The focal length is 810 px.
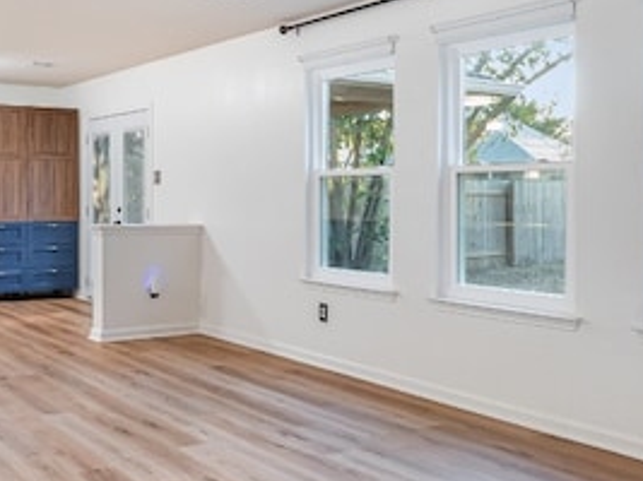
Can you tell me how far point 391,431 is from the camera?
431 centimetres

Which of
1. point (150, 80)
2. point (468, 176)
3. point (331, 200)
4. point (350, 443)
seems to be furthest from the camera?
point (150, 80)

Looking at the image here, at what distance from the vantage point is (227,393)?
4.93 meters

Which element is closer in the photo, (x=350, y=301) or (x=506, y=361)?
(x=506, y=361)

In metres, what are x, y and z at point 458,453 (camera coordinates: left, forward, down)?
(-0.61, 4.02, 1.00)

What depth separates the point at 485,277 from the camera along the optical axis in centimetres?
494

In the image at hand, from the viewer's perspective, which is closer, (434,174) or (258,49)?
(434,174)

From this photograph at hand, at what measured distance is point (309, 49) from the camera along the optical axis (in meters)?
5.88

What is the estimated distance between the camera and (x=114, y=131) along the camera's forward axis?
8335 millimetres

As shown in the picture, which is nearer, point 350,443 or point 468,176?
point 350,443

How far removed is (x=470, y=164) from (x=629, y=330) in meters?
1.31

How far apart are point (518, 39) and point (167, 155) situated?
370 cm

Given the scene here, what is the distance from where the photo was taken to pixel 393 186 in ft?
17.4

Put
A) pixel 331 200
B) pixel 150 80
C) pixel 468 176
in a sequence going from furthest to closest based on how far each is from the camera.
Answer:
pixel 150 80 → pixel 331 200 → pixel 468 176

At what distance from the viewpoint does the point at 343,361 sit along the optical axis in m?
5.65

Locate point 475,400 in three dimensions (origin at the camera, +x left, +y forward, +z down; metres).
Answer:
(-0.83, 4.82, 0.89)

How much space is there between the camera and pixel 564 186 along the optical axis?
4.48 metres

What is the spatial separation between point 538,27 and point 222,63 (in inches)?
116

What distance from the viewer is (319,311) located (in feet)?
19.2

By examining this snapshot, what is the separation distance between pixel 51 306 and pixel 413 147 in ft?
15.6

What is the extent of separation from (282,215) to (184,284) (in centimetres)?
129

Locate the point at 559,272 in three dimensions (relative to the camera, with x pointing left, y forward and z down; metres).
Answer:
(-1.20, 4.54, 0.16)

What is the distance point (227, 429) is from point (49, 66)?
16.2ft
